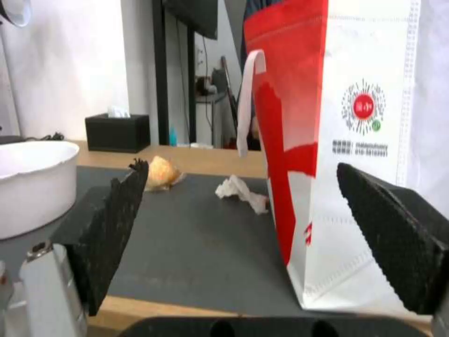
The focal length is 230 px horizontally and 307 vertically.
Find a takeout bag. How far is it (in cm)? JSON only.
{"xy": [336, 155], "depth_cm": 25.8}
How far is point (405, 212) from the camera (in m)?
0.082
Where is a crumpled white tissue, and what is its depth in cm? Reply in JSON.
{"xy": [240, 192], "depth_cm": 52.3}
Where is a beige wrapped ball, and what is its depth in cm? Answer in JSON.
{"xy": [161, 173], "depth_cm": 56.6}
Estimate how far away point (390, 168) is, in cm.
24.9
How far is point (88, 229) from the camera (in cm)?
7.3
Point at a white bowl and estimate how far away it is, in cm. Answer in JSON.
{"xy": [33, 180], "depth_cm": 39.5}
